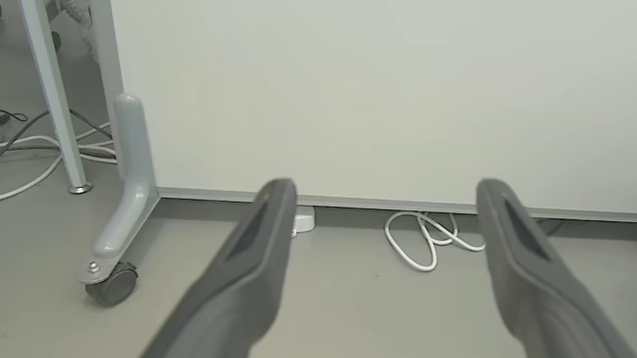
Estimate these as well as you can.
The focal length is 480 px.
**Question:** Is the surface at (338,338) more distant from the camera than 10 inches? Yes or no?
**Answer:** yes

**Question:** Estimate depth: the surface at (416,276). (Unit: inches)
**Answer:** around 31.2 inches

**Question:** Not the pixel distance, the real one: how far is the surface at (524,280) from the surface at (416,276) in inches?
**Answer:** around 29.5 inches

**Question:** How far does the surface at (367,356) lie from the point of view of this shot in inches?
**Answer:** around 26.2 inches

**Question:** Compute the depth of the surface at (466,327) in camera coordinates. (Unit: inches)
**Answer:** around 27.7 inches

